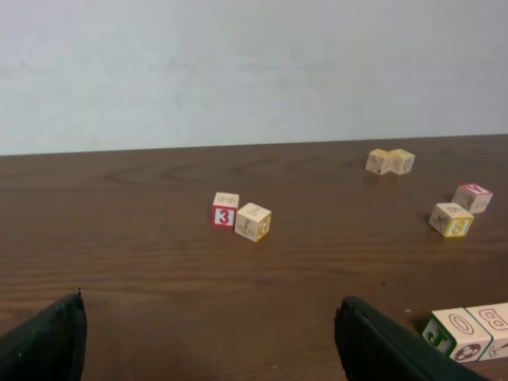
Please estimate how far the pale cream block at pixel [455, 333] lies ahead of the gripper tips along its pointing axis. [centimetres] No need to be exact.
Looks like 11 centimetres.
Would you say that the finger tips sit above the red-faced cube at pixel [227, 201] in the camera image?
No.
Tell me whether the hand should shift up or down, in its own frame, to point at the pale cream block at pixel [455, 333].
For pointing at the pale cream block at pixel [455, 333], the required vertical shift in the gripper's own frame is down.
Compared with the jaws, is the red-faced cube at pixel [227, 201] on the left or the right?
Hmm, right.
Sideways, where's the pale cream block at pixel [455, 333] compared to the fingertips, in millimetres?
For the pale cream block at pixel [455, 333]: 186 millimetres to the right.
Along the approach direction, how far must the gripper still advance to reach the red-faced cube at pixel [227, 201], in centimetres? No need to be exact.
Approx. 29 centimetres.
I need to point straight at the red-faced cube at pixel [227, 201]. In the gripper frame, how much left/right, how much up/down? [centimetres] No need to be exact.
In the gripper's own frame, pointing the fingers straight at the red-faced cube at pixel [227, 201] calls for a shift of 2 centimetres to the right and 12 centimetres down.
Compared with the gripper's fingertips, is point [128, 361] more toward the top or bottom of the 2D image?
Point [128, 361] is nearer the bottom of the 2D image than the gripper's fingertips.
